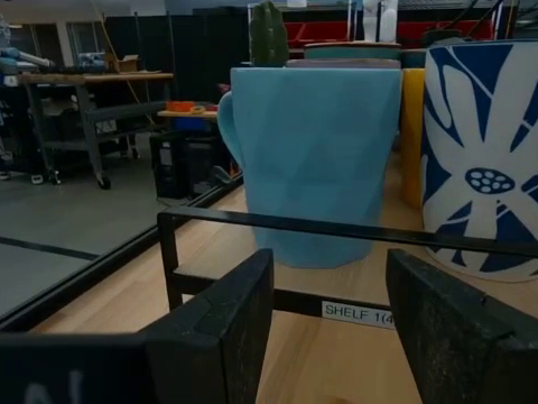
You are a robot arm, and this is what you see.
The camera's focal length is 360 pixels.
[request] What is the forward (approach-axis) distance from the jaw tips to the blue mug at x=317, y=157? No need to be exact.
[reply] 6 cm
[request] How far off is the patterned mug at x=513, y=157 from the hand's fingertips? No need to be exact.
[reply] 9 cm
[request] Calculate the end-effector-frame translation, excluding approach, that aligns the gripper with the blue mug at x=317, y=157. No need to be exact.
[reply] 0 cm to the left / 2 cm up
